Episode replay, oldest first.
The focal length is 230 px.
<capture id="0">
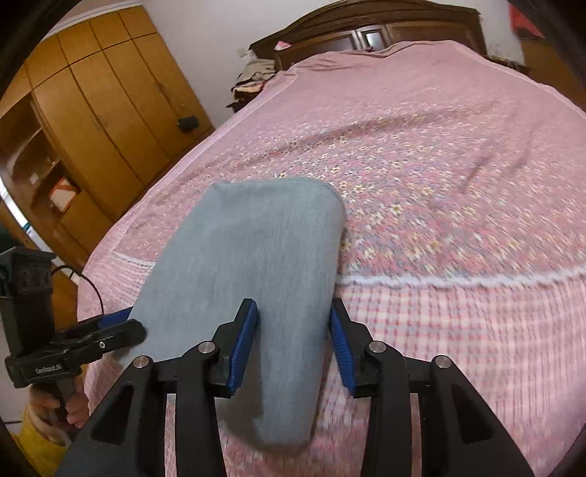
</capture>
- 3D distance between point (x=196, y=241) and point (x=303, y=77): 132 cm
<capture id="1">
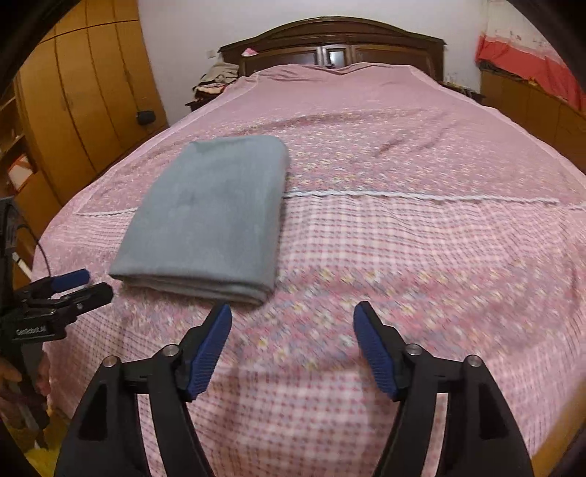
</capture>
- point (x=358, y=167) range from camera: 25 cm
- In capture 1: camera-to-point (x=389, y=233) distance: 18 cm
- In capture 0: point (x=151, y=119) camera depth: 175 cm
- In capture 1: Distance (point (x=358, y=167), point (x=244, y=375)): 24 cm
